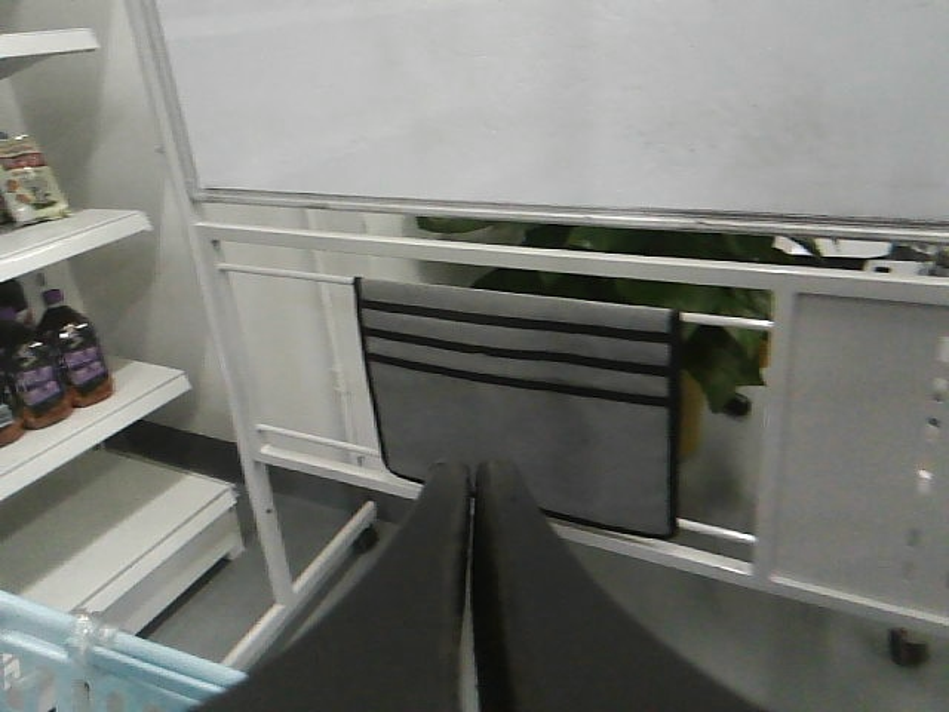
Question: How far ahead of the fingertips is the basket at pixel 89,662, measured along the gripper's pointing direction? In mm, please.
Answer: approximately 135 mm

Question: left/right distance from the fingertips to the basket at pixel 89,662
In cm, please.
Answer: left: 15.5 cm

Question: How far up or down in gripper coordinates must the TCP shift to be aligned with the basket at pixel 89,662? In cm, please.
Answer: down: 16.4 cm

